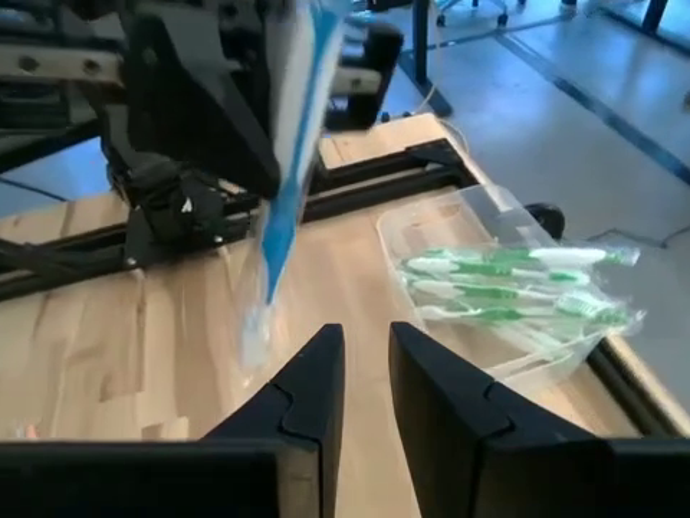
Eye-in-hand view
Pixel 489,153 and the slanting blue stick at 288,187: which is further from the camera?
Pixel 489,153, I'd say.

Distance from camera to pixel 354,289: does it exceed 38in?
no

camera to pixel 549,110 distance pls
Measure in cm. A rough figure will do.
Around 233cm.

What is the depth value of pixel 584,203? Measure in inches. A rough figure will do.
Looks like 72in.

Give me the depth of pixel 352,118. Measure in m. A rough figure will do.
0.26m or so.

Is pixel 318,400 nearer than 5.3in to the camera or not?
yes

